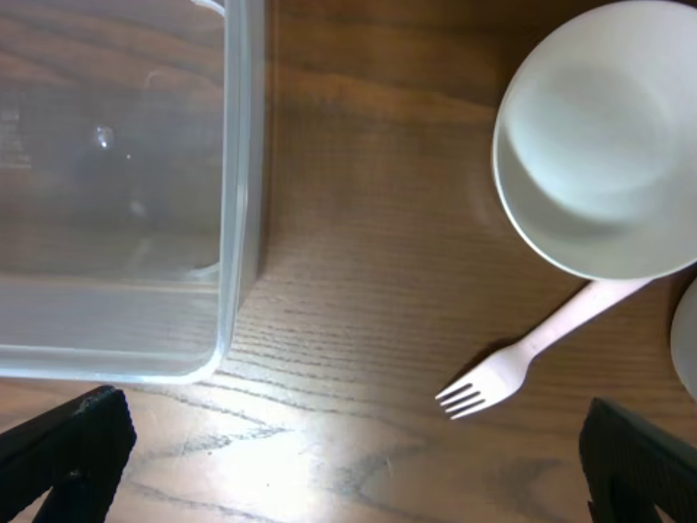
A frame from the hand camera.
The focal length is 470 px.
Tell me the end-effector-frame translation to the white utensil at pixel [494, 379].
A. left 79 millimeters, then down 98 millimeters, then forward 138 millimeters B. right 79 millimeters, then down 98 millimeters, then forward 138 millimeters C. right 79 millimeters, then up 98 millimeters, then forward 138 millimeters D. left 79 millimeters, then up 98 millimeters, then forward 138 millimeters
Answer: B.
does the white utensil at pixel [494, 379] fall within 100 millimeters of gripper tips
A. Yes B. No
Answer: B.
